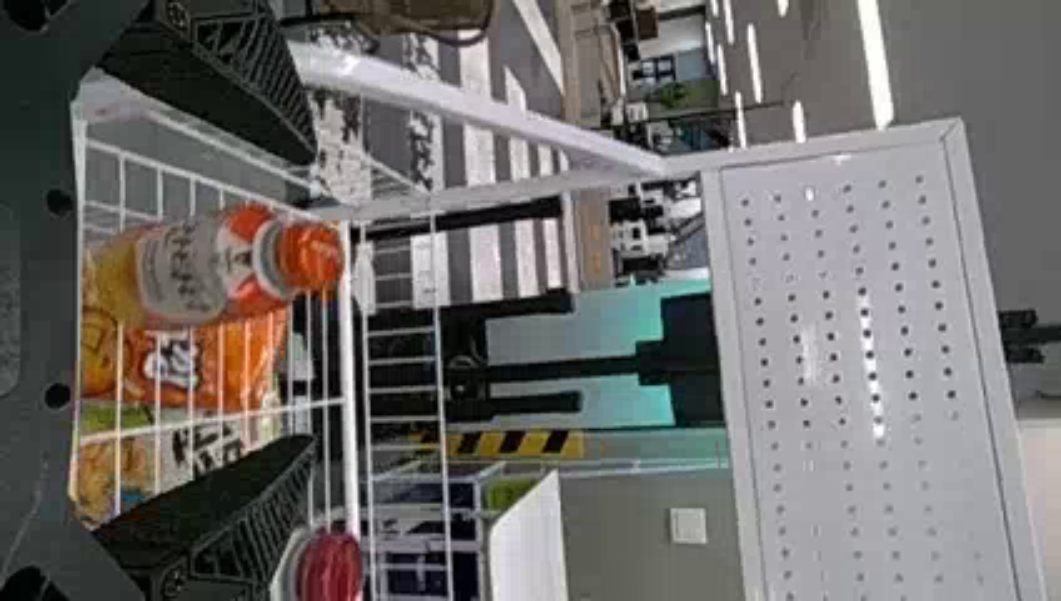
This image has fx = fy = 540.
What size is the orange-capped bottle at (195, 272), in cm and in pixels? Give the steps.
Actual span ≈ 14.2 cm
Endpoints: (101, 292), (339, 242)
Span in pixels = √((339 − 101)² + (292 − 242)²) = 243 px
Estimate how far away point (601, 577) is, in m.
2.06
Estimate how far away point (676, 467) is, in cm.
181.4
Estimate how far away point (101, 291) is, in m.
0.31
